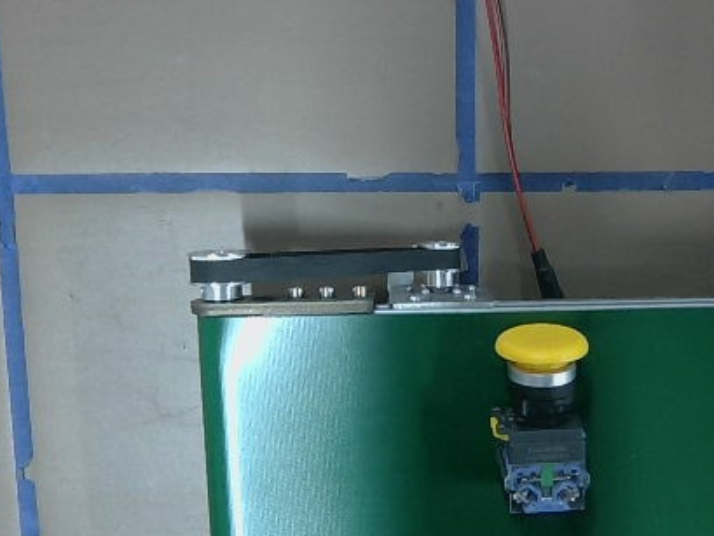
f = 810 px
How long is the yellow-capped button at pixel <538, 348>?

39 millimeters

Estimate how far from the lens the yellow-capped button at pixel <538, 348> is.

343 millimeters

